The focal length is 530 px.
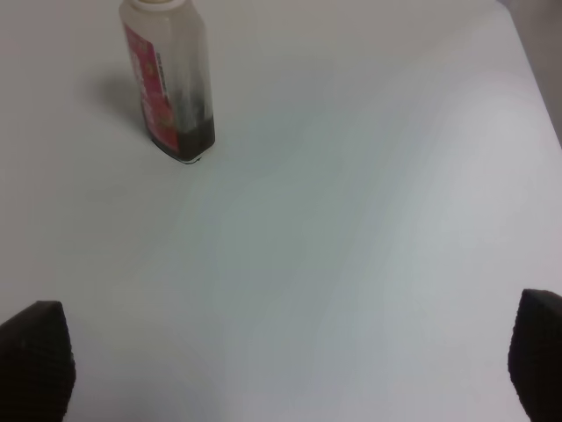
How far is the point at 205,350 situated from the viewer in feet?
1.183

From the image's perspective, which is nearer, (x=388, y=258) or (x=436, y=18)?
(x=388, y=258)

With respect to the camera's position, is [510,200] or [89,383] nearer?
[89,383]

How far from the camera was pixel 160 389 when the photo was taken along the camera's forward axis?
342 millimetres

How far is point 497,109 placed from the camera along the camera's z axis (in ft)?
1.797

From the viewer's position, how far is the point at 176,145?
0.430 metres

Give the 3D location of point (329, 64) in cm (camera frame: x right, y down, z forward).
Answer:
(4.9, -15.4, 56.2)

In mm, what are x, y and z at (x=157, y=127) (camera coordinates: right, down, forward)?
(-99, -66, 425)

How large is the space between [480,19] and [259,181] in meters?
0.380

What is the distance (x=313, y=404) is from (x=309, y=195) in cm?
17.4

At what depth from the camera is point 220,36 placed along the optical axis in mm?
571

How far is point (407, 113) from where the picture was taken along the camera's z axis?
0.528 metres

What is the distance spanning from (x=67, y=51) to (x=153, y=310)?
29.8cm

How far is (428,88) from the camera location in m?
0.556

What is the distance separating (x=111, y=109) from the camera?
0.486 metres

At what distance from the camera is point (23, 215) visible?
408 millimetres

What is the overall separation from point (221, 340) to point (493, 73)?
1.383 ft

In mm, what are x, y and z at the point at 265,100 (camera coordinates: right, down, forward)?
(-17, -107, 518)

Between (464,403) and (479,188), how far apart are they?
0.198 metres

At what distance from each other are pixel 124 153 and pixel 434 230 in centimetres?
26.8
